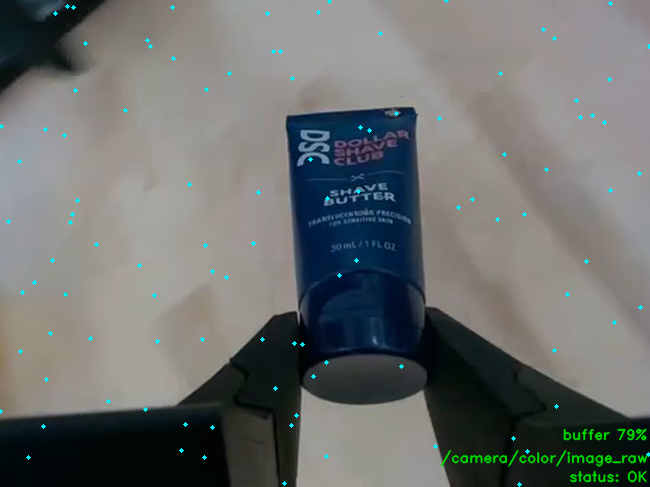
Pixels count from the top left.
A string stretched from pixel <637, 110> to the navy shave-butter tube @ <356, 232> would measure 19.1 centimeters.
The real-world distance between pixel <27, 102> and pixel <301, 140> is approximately 36.4 centimeters.
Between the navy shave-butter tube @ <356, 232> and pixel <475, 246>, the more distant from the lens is pixel <475, 246>.
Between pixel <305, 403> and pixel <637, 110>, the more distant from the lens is pixel <637, 110>.
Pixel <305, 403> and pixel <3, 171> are 40.1 centimeters apart.
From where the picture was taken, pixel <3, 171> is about 36.5 centimeters away.
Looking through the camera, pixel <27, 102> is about 37.4 centimeters away.
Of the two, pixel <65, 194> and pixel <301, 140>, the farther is pixel <65, 194>.
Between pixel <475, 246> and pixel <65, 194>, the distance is 29.9 centimeters.
